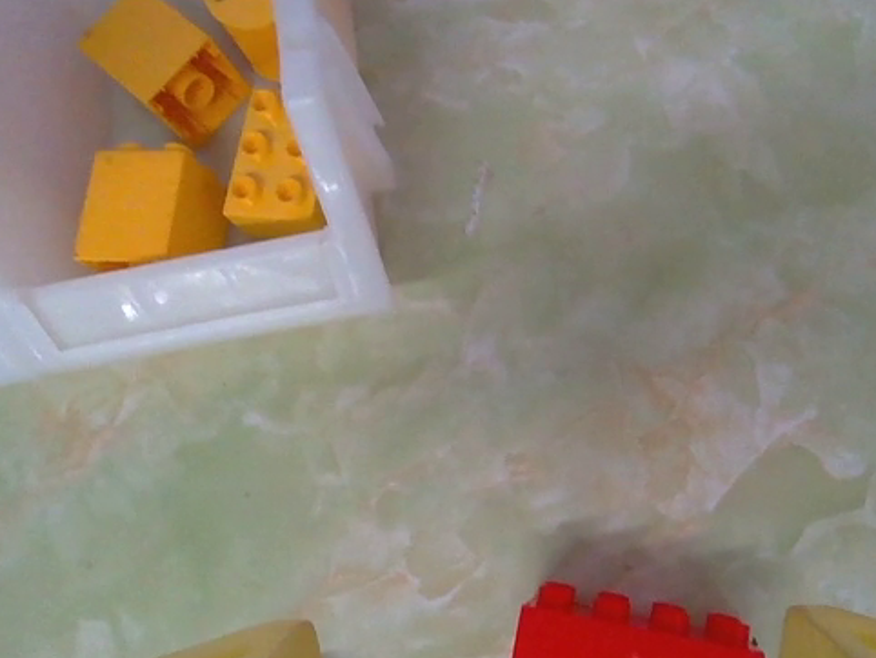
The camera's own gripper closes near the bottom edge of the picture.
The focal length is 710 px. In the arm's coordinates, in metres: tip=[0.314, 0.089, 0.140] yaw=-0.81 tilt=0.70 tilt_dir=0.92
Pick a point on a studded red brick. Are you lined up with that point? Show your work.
Studded red brick: pixel (637, 657)
Going straight down, the gripper lands at: (599, 601)
Offset right in the image: about 0.009 m
Offset up in the image: about -0.014 m
Image right, in the arm's axes = (cos(yaw), sin(yaw)) = (cos(-0.81), sin(-0.81)) = (0.689, -0.724)
Image up, in the arm's axes = (-sin(yaw), cos(yaw)) = (0.724, 0.689)
Move = offset right * image right + offset up * image up = 0.009 * (0.689, -0.724) + (-0.014) * (0.724, 0.689) = (-0.004, -0.016) m
Goal = tip + move = (0.314, 0.089) + (-0.004, -0.016) = (0.310, 0.073) m
Distance to move = sqrt((-0.004)^2 + (-0.016)^2) = 0.016 m
Lined up (within 0.02 m)? 0.016 < 0.02, so yes
